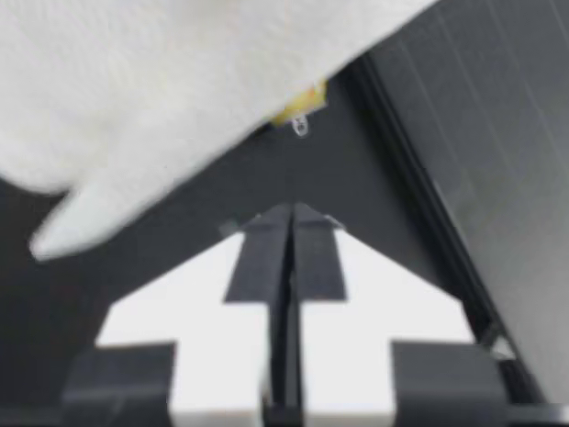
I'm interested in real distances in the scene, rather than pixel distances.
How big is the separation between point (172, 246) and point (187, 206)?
3.5 centimetres

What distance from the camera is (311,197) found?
528 millimetres

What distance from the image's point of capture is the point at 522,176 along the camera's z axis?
65.3 cm

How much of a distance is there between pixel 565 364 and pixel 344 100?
1.413 ft

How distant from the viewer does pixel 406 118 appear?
61.9 cm

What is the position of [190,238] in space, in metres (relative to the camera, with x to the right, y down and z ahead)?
(-0.069, 0.018, 0.426)

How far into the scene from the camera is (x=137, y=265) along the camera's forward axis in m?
0.391

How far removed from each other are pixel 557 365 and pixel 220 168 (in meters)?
0.512

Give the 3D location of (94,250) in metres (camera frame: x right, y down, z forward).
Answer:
(-0.121, 0.024, 0.373)

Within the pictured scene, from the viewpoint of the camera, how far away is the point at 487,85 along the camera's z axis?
626mm

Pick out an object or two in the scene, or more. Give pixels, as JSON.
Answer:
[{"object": "hanging sheet", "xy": [174, 83]}]

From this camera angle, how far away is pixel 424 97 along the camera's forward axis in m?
0.622

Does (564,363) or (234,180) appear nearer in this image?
(234,180)

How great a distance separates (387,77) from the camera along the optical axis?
60.7cm

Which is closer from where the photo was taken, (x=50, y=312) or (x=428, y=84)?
(x=50, y=312)

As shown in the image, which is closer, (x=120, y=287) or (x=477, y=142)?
(x=120, y=287)

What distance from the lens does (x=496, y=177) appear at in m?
0.650

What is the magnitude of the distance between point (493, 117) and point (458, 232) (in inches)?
5.11
